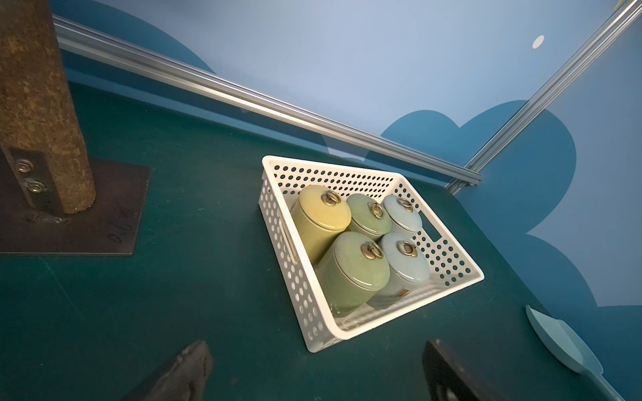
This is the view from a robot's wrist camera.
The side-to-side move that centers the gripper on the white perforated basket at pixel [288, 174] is 5 cm left.
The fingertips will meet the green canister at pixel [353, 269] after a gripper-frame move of 4 cm right, 7 cm down and 13 cm forward.
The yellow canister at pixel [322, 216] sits 19 cm from the gripper's fingertips.
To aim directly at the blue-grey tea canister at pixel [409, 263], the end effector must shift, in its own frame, down.
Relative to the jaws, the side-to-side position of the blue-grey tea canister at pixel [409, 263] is 12 cm right.
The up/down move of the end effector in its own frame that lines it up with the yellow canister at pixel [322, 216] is 4 cm down.
